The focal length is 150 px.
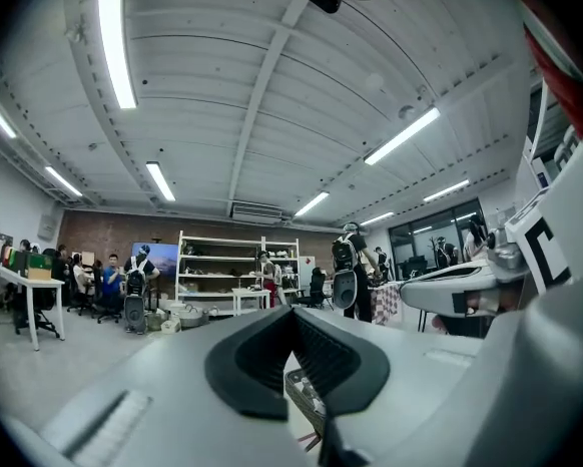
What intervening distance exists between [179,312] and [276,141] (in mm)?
3322

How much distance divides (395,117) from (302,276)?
4.012 meters

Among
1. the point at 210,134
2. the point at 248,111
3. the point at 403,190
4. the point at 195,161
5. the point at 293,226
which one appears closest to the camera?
the point at 248,111

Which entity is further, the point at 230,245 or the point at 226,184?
the point at 230,245

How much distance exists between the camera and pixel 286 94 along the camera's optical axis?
4.459 feet

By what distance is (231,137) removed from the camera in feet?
6.202

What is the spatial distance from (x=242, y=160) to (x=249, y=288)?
2293 millimetres

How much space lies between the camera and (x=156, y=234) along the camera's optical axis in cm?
319.7

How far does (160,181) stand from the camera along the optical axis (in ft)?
6.667

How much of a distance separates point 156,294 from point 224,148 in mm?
3604

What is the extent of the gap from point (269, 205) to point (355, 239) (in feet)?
9.205

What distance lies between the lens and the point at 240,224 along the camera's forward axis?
171.81 inches

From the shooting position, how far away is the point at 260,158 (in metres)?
2.409

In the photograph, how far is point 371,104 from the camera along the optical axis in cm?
141.7

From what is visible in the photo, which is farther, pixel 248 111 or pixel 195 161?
pixel 195 161

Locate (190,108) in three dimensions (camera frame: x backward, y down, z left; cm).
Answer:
(-131.6, -153.8, 123.1)

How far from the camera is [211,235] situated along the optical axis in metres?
3.904

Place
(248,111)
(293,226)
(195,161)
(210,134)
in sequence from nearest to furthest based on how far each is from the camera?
(248,111), (210,134), (195,161), (293,226)

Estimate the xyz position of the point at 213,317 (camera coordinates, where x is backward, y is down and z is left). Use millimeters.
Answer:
(-3011, 1952, 1795)

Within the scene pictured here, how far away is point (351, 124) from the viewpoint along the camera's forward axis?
1754mm

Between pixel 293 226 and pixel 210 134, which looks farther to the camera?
pixel 293 226

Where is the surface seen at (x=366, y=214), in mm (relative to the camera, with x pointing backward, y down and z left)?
(-4944, -646, -2602)

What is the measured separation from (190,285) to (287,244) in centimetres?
270.5
